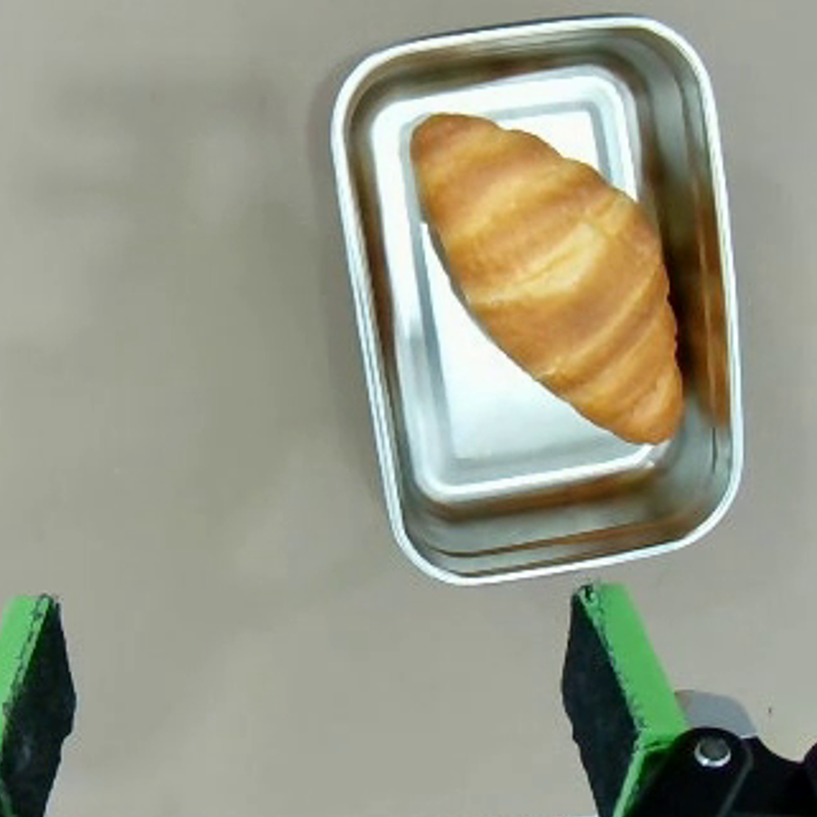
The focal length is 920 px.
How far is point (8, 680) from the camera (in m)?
0.108
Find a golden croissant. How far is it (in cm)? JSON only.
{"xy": [551, 255], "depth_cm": 29.3}
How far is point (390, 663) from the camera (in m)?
0.383
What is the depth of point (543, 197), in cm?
29.4
